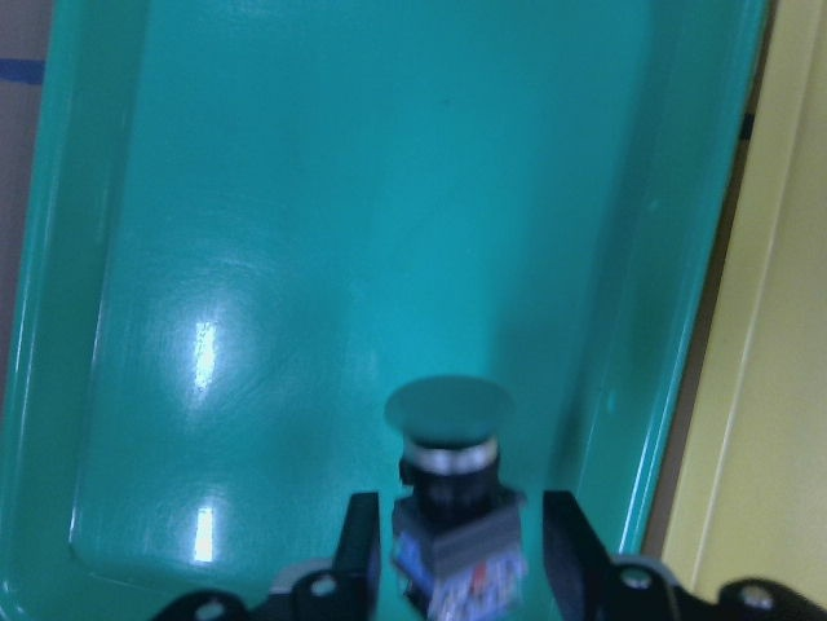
how should the end effector move to reach the shallow green plastic tray located at (305, 207), relative to itself
Answer in cm.
left: 5.7 cm, up: 9.0 cm, forward: 9.6 cm
